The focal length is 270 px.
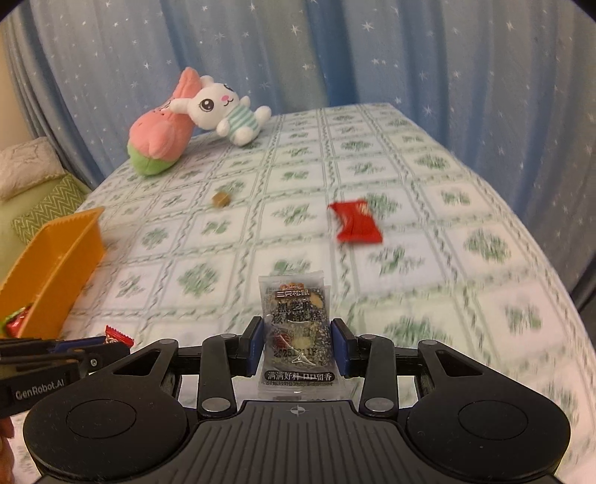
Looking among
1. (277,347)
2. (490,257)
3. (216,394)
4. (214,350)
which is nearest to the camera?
(216,394)

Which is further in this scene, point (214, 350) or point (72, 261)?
point (72, 261)

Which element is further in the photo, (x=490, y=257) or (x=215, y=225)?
(x=215, y=225)

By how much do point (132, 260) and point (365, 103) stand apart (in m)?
0.701

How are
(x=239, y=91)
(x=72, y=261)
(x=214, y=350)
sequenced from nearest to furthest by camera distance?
1. (x=214, y=350)
2. (x=72, y=261)
3. (x=239, y=91)

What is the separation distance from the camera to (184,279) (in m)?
0.289

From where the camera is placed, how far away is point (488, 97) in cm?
52.9

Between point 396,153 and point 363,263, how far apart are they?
238mm

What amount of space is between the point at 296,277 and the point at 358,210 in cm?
15.3

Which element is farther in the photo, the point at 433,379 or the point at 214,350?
the point at 214,350

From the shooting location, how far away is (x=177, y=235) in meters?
0.354

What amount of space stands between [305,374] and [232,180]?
36.3cm

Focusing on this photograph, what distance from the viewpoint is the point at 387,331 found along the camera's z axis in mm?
204

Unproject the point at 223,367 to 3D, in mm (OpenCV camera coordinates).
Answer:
(-21, 32, 74)

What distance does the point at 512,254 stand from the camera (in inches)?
8.77

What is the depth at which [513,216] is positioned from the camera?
25.8 centimetres

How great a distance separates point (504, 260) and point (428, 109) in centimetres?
64.2

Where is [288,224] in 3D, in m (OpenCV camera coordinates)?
(-0.010, -0.039, 0.323)

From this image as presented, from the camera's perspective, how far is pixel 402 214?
0.978ft

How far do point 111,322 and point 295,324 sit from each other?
249 mm

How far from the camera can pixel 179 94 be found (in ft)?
1.564

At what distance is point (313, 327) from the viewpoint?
0.137 metres

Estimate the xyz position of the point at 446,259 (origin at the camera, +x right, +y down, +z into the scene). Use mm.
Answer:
(143, 2, 241)
